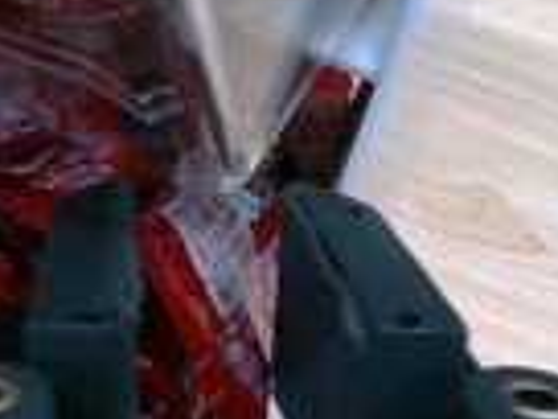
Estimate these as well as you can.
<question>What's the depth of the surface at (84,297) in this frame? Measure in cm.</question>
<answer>The camera is 7.5 centimetres from the surface at (84,297).</answer>
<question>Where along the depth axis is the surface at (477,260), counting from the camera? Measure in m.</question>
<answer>Close to 0.276 metres.</answer>
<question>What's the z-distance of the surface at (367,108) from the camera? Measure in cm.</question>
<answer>About 12.5 centimetres from the camera.</answer>
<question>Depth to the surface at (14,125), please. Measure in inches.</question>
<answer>I'd say 3.9 inches.</answer>
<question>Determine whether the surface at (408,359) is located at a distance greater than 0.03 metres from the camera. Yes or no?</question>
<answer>yes</answer>
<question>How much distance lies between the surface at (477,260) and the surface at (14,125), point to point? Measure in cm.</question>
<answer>It comes to 19.8 centimetres.</answer>
